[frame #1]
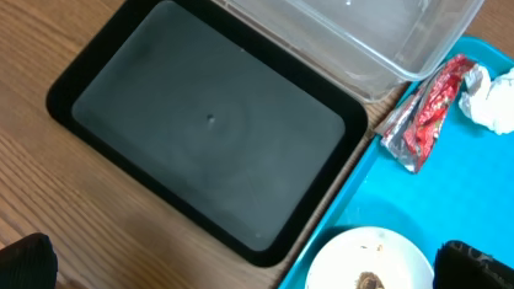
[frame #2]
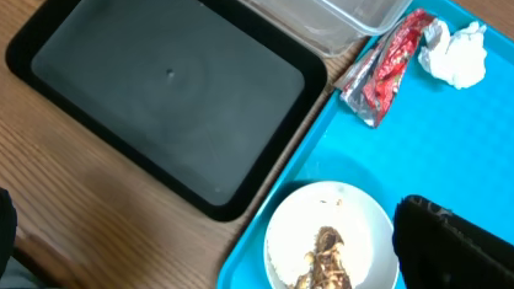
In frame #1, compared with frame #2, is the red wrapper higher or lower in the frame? lower
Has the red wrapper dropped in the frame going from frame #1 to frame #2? no
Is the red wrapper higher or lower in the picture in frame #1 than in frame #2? lower
